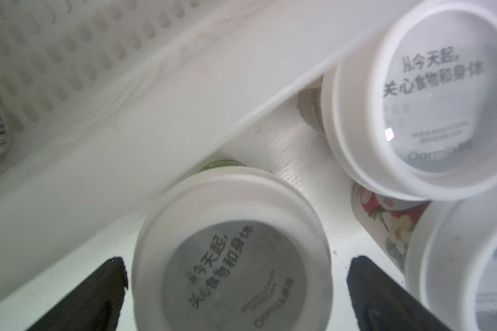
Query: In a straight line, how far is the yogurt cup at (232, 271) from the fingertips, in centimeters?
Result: 0.9 centimeters
